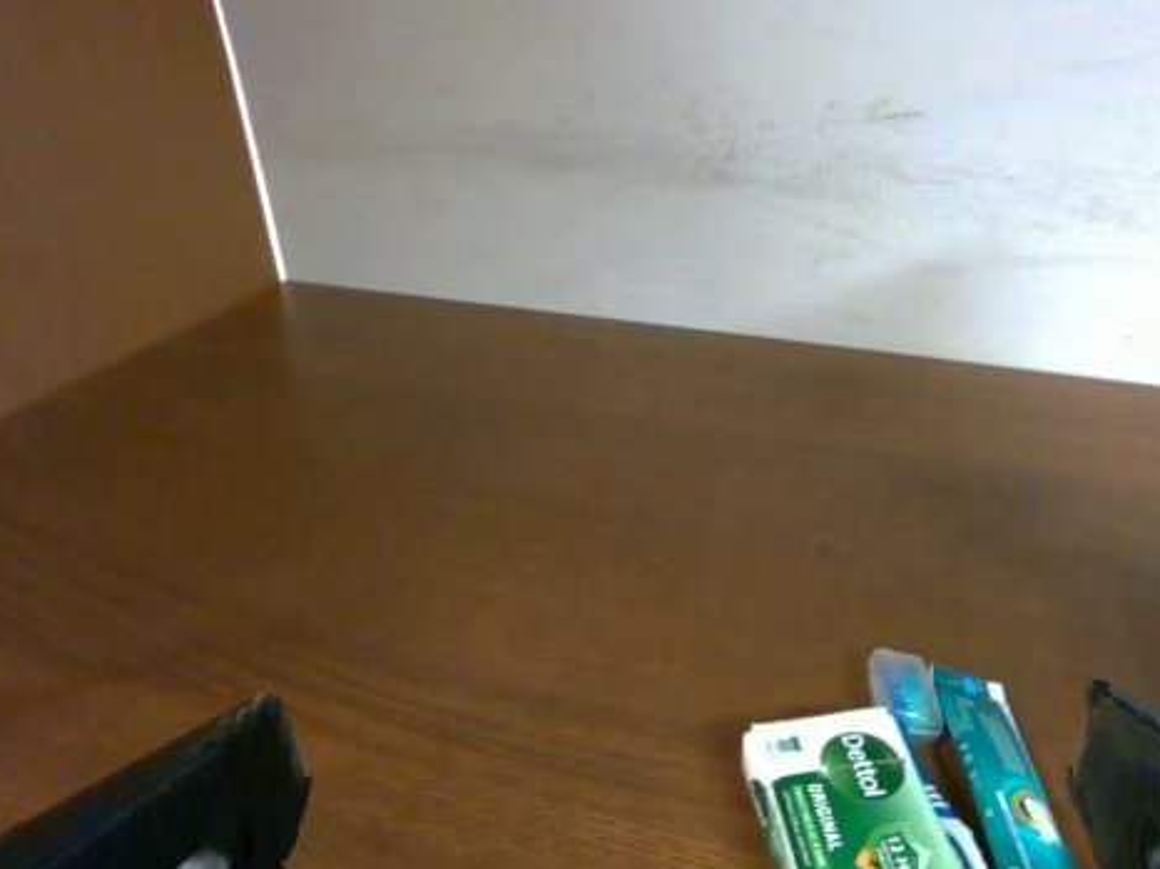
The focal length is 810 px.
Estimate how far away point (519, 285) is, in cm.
70.2
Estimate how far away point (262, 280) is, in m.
0.746
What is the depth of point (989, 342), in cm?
60.7
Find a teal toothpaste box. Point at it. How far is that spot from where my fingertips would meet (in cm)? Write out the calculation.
Where the fingertips would meet: pixel (690, 736), depth ≈ 9.5 cm
Teal toothpaste box: pixel (1029, 855), depth ≈ 24.7 cm
Forward = object depth − fingertip depth = 24.7 − 9.5 = 15.2 cm
Right of the fingertips ≈ 10.3 cm
Down from the fingertips ≈ 9.1 cm
Total distance = √(forward² + right² + down²) = √(15.2² + 10.3² + 9.1²) = 20.5 cm
